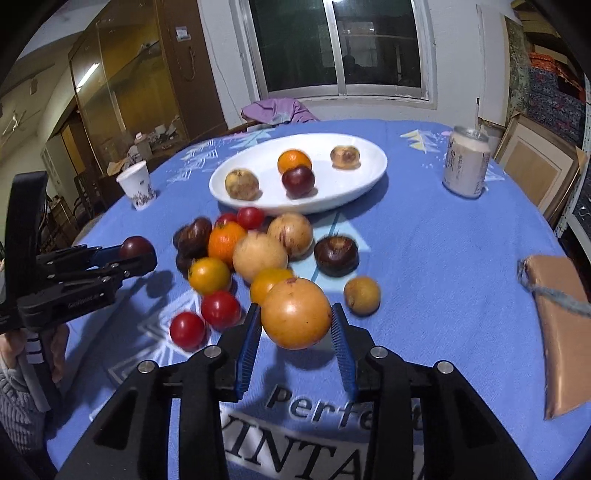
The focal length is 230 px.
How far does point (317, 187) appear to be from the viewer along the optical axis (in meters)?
0.29

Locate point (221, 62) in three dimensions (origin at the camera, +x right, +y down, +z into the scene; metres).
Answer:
(-0.490, -1.231, 1.038)

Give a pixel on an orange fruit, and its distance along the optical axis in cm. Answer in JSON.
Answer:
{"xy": [296, 314], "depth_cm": 10.4}

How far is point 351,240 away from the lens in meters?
0.20

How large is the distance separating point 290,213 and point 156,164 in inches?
49.72

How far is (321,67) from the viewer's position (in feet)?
3.56

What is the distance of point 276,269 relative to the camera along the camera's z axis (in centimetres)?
16.8

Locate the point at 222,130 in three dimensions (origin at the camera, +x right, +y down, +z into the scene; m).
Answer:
(-0.505, -0.821, 1.329)

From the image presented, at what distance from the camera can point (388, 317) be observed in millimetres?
157

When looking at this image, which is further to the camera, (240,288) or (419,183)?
(419,183)

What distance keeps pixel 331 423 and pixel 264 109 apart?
128.2 cm

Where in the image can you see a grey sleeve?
(17, 403)

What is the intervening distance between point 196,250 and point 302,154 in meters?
0.19

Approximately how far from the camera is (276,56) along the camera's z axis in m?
1.09

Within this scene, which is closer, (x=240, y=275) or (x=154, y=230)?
(x=240, y=275)

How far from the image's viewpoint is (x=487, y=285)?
151 millimetres

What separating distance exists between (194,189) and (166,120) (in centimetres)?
141.4

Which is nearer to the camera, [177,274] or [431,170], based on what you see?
[177,274]

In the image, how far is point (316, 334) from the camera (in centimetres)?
10.5
